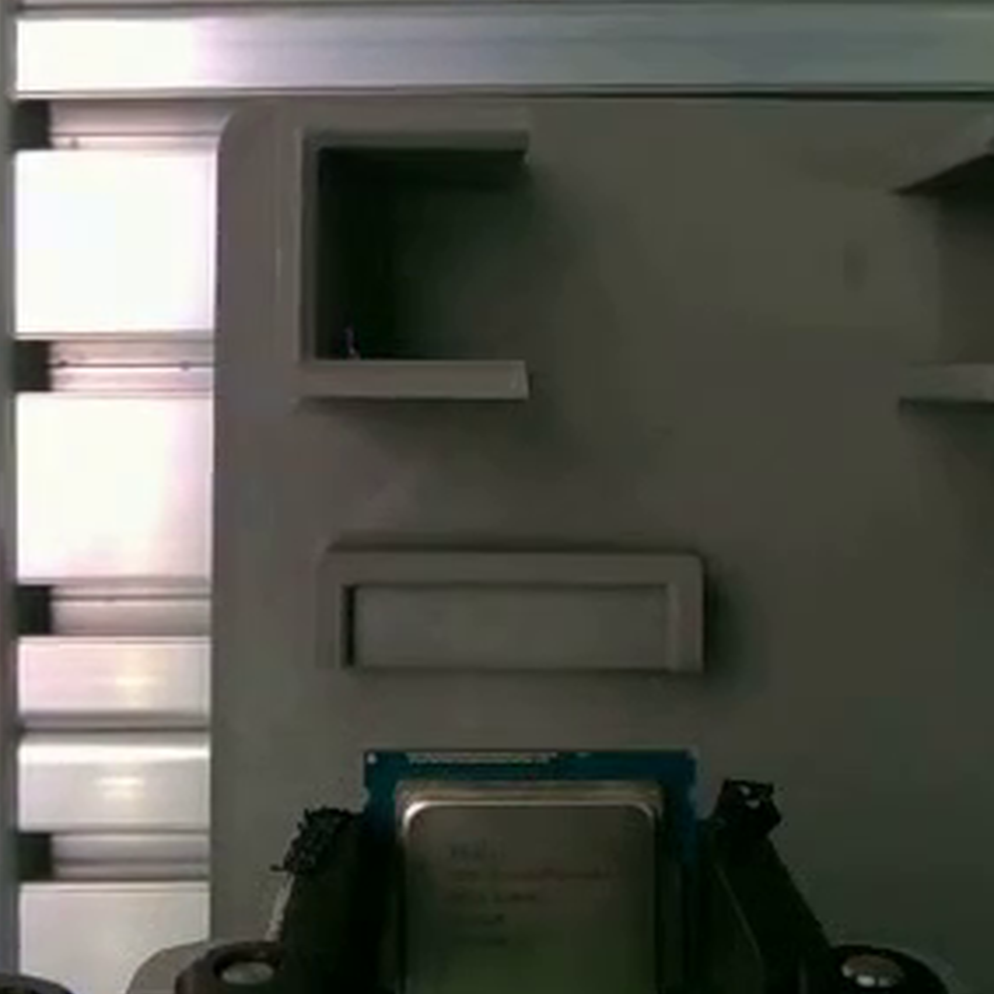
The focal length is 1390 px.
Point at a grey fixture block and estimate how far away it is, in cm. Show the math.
Pixel: (400, 610)
Opposite edges: (323, 610), (701, 610)
Span in the image = 701 - 323 = 378 px
Physical span: about 5.7 cm
Distance from the camera = focal length * physical span / span in the image = 1390 * 5.7 / 378 = 21.0 cm
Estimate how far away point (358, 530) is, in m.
0.221
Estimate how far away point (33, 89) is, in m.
0.231
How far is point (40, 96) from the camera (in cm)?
23.2
